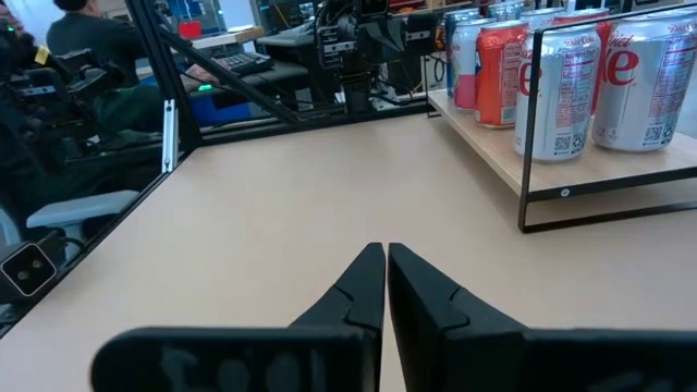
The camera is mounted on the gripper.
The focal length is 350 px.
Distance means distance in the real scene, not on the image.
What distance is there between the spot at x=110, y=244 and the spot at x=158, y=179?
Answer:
Around 21.0 cm.
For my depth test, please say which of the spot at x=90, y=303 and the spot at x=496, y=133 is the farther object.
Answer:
The spot at x=496, y=133 is the more distant one.
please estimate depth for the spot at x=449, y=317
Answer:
I'd estimate 6.2 cm.
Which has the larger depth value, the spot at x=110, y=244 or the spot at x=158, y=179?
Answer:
That would be the spot at x=158, y=179.
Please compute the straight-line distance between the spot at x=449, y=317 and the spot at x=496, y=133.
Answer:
Close to 43.2 cm.
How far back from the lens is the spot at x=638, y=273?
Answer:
27.6 cm from the camera.
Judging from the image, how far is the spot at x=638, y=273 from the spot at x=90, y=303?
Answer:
Estimated: 49.7 cm.
